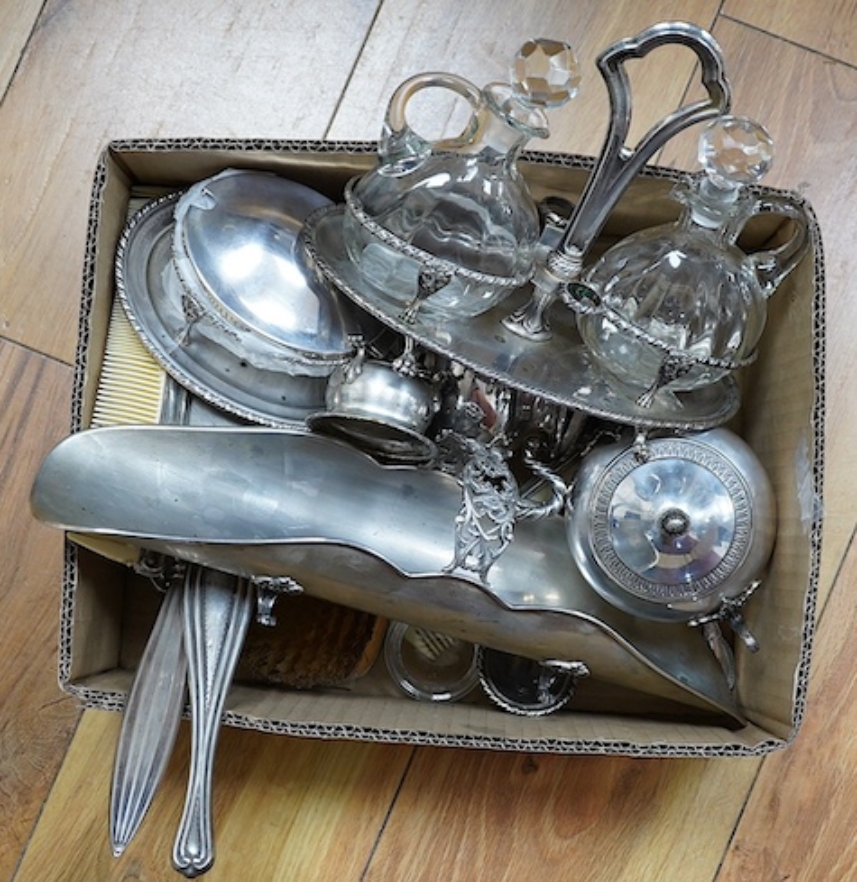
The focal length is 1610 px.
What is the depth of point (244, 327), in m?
0.949
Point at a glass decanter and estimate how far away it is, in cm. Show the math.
Location: (693, 275)
Opposite edges: (625, 386), (769, 137)
Span in pixels = sqrt((769 - 625)^2 + (386 - 137)^2) = 288 px
Actual span ≈ 16.3 cm
Depth = focal length * actual span / span in pixels = 1610 * 16.3 / 288 = 91.1 cm
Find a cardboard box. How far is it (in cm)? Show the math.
Location: (374, 698)
Opposite edges: (76, 401), (812, 579)
Span in pixels = sqrt((812 - 76)^2 + (579 - 401)^2) = 757 px
Actual span ≈ 45.0 cm
Depth = focal length * actual span / span in pixels = 1610 * 45.0 / 757 = 95.7 cm
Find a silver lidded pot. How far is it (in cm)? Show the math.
Location: (672, 523)
Opposite edges: (569, 542), (774, 505)
Span in pixels = sqrt((774 - 569)^2 + (542 - 505)^2) = 208 px
Actual span ≈ 12.1 cm
Depth = focal length * actual span / span in pixels = 1610 * 12.1 / 208 = 93.7 cm
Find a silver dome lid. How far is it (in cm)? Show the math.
Location: (260, 267)
Opposite edges: (204, 181), (325, 372)
Span in pixels = sqrt((325 - 204)^2 + (372 - 181)^2) = 226 px
Actual span ≈ 13.5 cm
Depth = focal length * actual span / span in pixels = 1610 * 13.5 / 226 = 96.2 cm
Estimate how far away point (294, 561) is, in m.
0.909
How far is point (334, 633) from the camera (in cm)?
101.0
